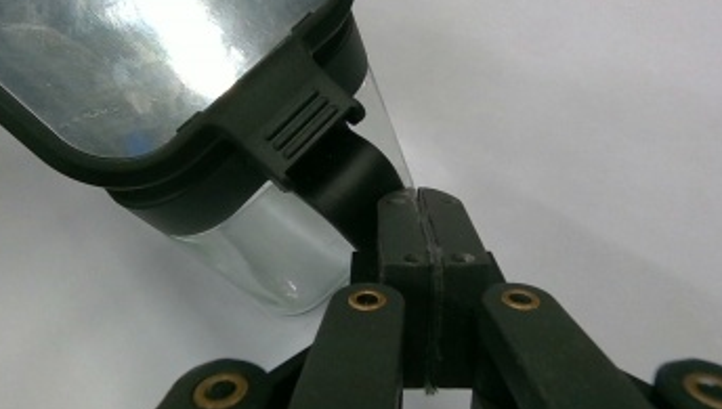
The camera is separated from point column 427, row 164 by 18.3 centimetres.
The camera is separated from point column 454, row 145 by 18.4 centimetres.
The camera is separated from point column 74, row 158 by 9.5 centimetres.
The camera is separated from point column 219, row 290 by 18.2 centimetres.
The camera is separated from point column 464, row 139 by 18.4 centimetres.
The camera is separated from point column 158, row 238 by 20.6 centimetres.
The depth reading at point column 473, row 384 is 7.8 centimetres.
